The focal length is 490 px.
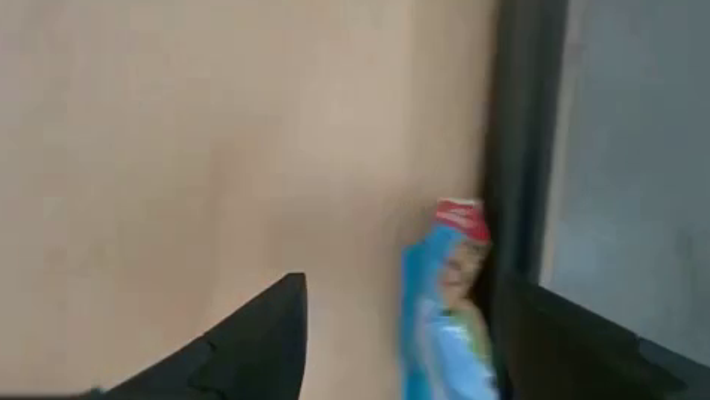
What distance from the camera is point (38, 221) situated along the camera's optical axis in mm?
146

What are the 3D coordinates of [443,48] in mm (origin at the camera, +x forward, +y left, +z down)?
(174, -32, -54)

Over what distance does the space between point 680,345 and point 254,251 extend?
19.7cm

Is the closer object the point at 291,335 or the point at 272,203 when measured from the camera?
the point at 291,335

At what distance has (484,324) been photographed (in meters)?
0.155

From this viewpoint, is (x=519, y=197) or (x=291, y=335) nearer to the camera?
(x=291, y=335)

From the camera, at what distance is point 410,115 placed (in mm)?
173

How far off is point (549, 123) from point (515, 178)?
0.022m

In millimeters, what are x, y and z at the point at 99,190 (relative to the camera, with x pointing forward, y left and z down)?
(150, 80, -3)

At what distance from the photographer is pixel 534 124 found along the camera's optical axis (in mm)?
159

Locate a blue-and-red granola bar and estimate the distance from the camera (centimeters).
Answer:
[451, 350], 15.1 centimeters

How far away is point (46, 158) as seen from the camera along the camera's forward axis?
5.74 inches

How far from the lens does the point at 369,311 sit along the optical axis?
6.86 inches

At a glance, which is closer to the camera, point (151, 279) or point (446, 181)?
point (151, 279)

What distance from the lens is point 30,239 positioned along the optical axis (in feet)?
0.479

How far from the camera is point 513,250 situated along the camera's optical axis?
159 mm

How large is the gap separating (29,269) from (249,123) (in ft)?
0.270
